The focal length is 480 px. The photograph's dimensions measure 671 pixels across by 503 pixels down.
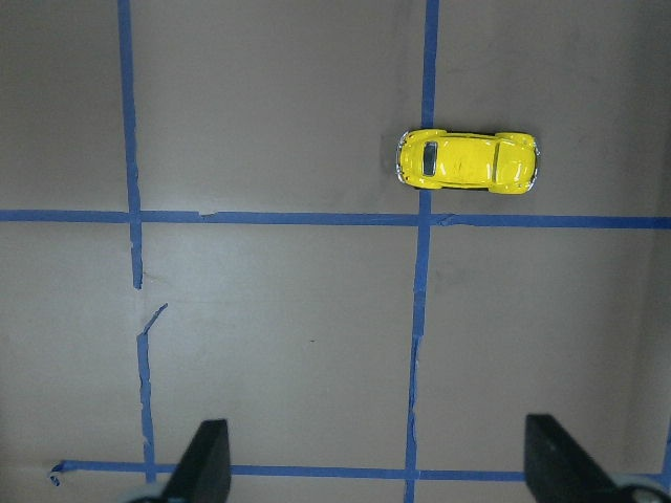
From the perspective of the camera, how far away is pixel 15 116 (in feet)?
1.317

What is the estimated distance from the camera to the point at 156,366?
442 millimetres

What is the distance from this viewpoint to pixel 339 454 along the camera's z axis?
45.5 cm

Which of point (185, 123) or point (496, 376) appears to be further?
point (496, 376)

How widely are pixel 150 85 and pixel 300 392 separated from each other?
0.295 metres

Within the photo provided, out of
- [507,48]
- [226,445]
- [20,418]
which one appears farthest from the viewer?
[20,418]

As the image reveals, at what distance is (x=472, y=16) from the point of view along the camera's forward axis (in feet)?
1.255

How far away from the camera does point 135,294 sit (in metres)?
0.429

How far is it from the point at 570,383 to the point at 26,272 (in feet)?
1.628

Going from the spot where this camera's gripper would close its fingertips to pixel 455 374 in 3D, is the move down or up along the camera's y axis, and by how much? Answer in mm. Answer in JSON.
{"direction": "down", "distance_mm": 54}

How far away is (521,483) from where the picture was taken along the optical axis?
457 millimetres

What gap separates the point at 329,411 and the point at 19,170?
343mm

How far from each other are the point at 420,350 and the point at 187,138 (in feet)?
0.894

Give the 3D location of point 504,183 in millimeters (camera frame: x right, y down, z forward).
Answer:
(127, -50, 377)

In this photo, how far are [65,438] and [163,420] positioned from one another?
97mm

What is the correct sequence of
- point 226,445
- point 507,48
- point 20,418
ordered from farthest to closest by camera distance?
point 20,418 > point 507,48 > point 226,445

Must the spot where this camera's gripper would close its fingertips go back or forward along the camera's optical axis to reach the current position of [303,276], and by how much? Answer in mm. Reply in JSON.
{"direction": "forward", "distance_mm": 264}

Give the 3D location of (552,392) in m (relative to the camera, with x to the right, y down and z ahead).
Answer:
(0.191, 0.131, 0.440)

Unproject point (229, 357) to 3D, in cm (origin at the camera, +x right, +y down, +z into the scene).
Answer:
(-10.2, 9.9, 43.9)

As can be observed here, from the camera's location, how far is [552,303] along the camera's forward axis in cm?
42.4

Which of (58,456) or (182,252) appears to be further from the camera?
(58,456)

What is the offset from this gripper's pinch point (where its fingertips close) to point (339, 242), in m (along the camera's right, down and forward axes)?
(-0.013, -0.065, 0.258)

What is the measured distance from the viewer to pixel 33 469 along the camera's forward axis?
1.524 feet

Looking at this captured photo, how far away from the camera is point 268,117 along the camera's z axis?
39.9 centimetres

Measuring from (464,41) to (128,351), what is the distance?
39.4 cm

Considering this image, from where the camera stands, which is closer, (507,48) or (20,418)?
(507,48)

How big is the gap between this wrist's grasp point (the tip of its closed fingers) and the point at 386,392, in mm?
294
